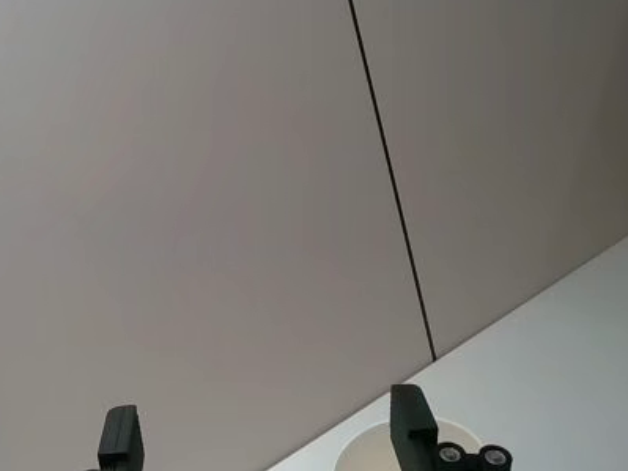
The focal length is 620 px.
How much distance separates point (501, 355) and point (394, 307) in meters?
0.114

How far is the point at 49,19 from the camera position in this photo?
0.388 meters

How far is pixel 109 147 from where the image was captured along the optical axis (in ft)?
1.395

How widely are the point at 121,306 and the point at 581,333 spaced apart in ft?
1.434

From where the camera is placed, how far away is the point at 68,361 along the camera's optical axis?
1.425 feet

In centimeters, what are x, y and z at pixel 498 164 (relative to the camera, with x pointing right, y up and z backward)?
(18.3, 7.2, -64.7)

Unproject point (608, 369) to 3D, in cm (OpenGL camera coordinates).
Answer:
(25.3, -11.6, -57.4)

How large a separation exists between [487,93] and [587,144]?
17.0cm

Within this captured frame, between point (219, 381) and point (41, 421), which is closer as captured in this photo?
point (41, 421)

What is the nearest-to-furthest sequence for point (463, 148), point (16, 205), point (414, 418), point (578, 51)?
point (414, 418)
point (16, 205)
point (463, 148)
point (578, 51)

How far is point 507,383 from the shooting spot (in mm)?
583

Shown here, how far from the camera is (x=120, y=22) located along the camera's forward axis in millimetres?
415

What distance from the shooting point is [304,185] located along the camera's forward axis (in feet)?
1.718

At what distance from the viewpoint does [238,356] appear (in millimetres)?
516

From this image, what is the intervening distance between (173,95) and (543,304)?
455mm

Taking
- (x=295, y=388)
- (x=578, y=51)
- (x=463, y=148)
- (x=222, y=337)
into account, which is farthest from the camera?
(x=578, y=51)

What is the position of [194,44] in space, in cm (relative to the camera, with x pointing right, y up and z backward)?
(-8.8, 14.1, -44.8)

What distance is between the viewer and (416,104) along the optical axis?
57.5 centimetres

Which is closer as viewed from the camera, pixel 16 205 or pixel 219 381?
pixel 16 205

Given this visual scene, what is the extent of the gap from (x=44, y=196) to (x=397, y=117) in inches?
12.35

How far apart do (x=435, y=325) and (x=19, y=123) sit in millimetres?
431

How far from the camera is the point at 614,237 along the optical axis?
779 millimetres

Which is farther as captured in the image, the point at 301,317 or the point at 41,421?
the point at 301,317
